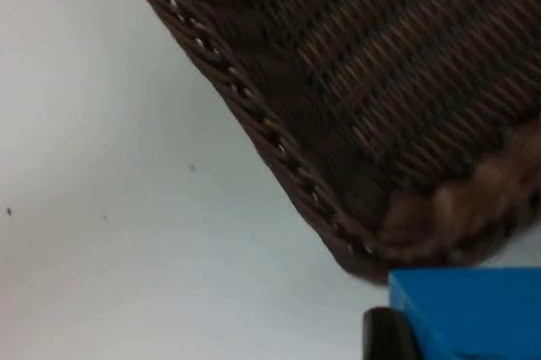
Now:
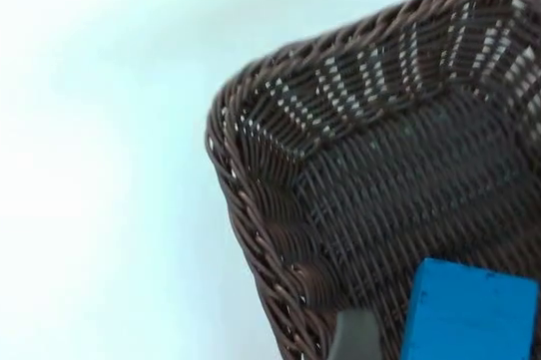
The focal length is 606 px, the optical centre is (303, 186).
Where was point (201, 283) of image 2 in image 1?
[78, 13]
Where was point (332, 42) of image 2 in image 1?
out of view
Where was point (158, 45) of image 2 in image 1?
out of view
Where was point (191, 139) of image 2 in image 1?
out of view
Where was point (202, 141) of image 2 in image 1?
out of view
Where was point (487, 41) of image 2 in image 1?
out of view
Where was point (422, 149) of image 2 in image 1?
out of view
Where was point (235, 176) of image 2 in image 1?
out of view
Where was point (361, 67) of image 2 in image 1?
out of view
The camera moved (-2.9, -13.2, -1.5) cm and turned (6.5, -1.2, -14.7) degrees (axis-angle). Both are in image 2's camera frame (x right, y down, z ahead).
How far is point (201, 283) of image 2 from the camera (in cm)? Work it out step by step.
In image 1: (78, 13)
Lens distortion: small
With the camera's turn undone = (78, 13) rotated by (-6.5, 1.2, 14.7) degrees = (139, 38)
Shift in y = 38 - 283 = -245 px
Pixels from centre = 38 - 186 = -148 px
Depth = (focal length · move down - pixels from centre · move ahead) / shift = (606 · (-13.2) - (-148) · (-1.5)) / (-245) = (-7999.2 - 222) / (-245) = -8221.2 / (-245) = 33.6 cm
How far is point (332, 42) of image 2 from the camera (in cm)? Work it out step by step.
In image 1: out of view, so can't triangulate
Estimated depth ≈ 30.9 cm
